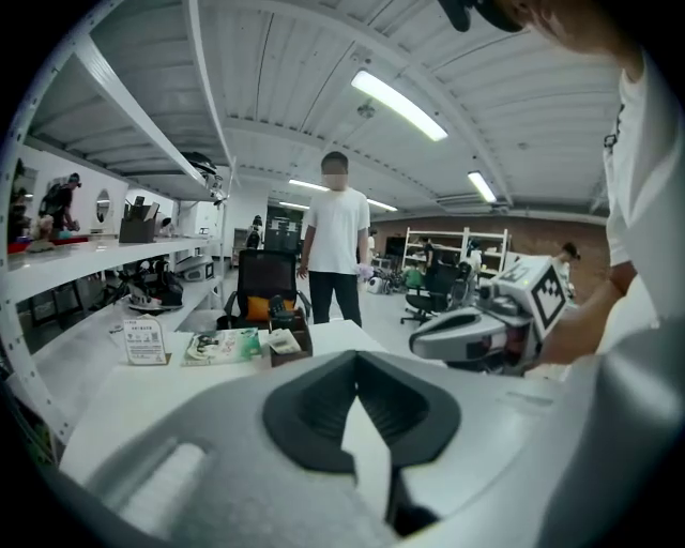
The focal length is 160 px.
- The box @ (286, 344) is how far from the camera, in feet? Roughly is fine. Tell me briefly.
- Depth: 1 foot.
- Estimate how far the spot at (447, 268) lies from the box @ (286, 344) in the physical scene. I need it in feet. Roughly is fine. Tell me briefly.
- Approximately 8 feet.
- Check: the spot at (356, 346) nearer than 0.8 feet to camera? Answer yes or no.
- No
